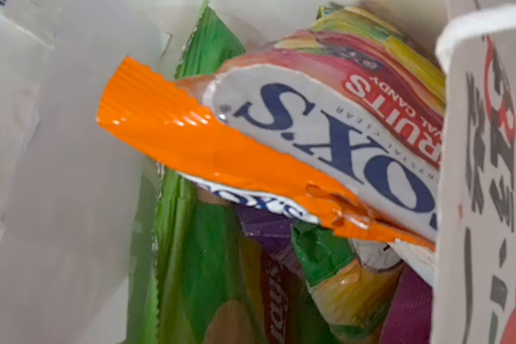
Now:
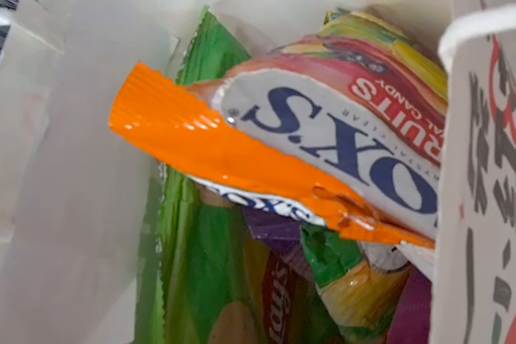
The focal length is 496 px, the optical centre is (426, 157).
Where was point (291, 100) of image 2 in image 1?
[284, 96]
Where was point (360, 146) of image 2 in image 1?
[354, 144]
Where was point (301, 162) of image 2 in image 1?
[295, 160]
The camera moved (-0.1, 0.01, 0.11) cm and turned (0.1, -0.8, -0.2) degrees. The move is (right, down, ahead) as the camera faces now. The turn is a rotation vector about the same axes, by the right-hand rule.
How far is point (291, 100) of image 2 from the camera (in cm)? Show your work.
Match in image 1: (284, 96)
Lens distortion: small
Corrected for the turn = (284, 96) rotated by (-0.1, 0.8, 0.2) degrees = (292, 97)
Parallax in y = 97 - 100 = -3 px, too small to triangulate
Depth by eye: about 13.2 cm
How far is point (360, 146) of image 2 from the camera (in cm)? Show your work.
Match in image 1: (354, 144)
Lens distortion: small
Corrected for the turn = (354, 144) rotated by (-0.1, 0.8, 0.2) degrees = (361, 145)
Parallax in x = 361 - 360 = 1 px, too small to triangulate
Depth by eye: about 13.4 cm
